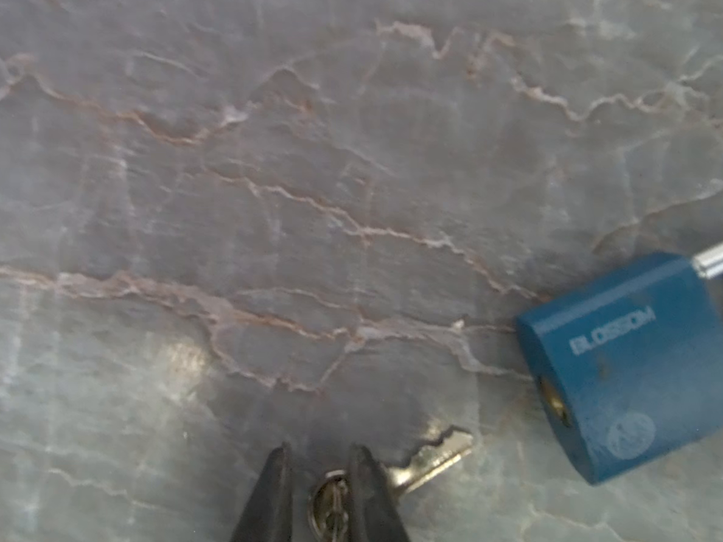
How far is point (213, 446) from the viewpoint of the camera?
9.8 cm

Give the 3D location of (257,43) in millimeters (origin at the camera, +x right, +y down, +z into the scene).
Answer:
(-23, -46, 84)

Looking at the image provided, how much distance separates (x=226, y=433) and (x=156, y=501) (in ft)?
0.08

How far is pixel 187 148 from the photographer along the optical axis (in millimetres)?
86

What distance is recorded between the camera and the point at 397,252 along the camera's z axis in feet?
0.31

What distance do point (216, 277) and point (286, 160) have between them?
0.03 metres

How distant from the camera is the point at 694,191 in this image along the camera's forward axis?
101 mm

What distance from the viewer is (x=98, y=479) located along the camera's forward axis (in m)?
0.10

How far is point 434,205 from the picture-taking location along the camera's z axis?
3.72 inches

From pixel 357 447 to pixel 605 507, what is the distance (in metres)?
0.06

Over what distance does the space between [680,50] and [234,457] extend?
13.4cm

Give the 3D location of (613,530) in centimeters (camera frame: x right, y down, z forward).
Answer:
(6.1, 6.0, 11.4)

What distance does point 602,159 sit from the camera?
9.7cm

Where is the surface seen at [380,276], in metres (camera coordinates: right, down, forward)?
(0.004, 0.001, 0.096)

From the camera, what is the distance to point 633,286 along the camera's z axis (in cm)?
9.1

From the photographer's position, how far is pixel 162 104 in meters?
0.08

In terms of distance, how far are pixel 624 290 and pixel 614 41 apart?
2.01 inches

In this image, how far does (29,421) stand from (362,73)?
10.8 centimetres
